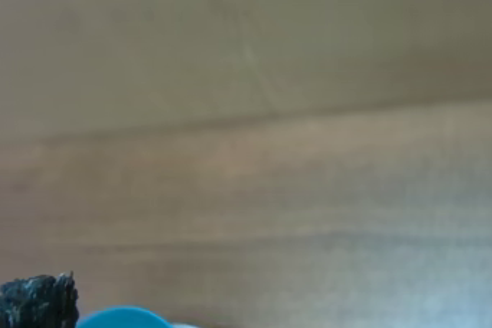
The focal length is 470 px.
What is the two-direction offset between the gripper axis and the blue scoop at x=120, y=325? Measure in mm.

169 mm to the left and 261 mm down.

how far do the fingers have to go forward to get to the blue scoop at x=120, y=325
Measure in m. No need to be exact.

About 0.23 m.

